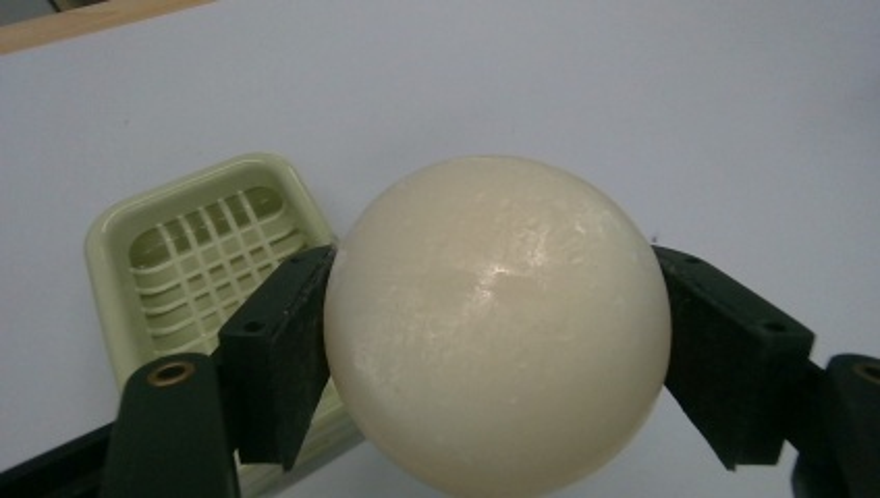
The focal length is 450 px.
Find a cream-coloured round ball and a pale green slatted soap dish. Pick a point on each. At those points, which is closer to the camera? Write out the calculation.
Cream-coloured round ball: pixel (497, 306), depth ~ 7.2 cm
Pale green slatted soap dish: pixel (187, 243), depth ~ 19.2 cm
Comparison: 7.2 < 19.2
Answer: cream-coloured round ball
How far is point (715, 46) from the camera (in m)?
0.305
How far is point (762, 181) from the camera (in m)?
0.245
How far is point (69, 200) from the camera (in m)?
0.219
